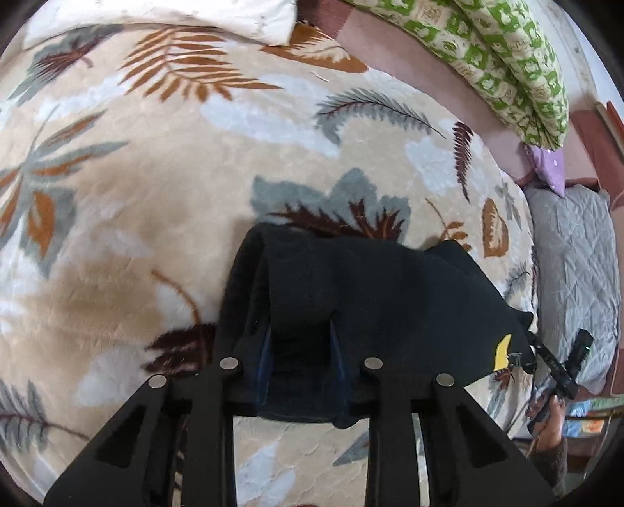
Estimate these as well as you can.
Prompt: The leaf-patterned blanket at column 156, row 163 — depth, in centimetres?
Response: Roughly 13.0 centimetres from the viewpoint.

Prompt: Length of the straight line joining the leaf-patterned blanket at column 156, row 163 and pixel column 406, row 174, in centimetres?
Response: The distance is about 23.4 centimetres.

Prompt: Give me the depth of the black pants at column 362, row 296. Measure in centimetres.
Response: Roughly 14.4 centimetres from the viewpoint.

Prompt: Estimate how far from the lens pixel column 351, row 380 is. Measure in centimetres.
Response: Approximately 7.2 centimetres.

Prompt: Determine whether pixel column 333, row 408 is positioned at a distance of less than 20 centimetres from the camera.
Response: yep

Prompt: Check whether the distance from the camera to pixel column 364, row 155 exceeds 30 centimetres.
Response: nope

